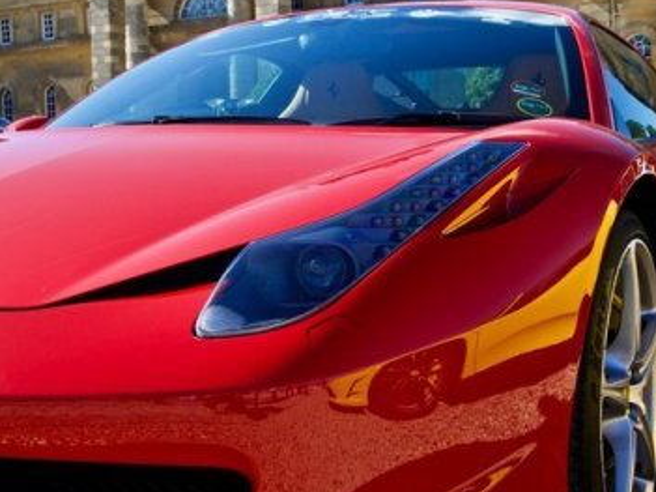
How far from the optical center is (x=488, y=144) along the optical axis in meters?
2.07

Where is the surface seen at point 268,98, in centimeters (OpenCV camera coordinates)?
(-17, -41, 291)

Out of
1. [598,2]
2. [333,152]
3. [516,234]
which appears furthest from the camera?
[598,2]

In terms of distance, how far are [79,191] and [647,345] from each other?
4.39 ft

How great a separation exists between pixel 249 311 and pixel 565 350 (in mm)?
602

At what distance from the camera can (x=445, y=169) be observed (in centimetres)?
196

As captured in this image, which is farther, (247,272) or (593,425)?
(593,425)

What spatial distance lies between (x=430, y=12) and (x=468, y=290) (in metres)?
1.71

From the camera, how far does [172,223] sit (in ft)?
6.26

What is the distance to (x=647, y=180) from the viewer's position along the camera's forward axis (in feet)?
8.08

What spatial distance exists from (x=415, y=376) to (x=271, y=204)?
468mm

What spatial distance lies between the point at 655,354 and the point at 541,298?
85 centimetres

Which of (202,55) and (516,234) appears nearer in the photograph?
(516,234)

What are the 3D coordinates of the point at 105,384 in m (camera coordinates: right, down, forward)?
(-0.32, 0.20, 1.51)

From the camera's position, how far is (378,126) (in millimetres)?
2559

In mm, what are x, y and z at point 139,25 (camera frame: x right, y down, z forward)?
(-8193, -9566, 44731)

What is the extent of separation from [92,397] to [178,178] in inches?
29.6

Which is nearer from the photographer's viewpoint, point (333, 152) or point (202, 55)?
point (333, 152)

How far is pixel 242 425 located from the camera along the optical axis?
1.50 meters

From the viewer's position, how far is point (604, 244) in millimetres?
2047

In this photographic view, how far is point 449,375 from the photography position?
1.63 metres

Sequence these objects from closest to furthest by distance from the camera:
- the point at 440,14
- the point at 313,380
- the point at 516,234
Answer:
the point at 313,380
the point at 516,234
the point at 440,14

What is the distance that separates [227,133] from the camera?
8.38 feet
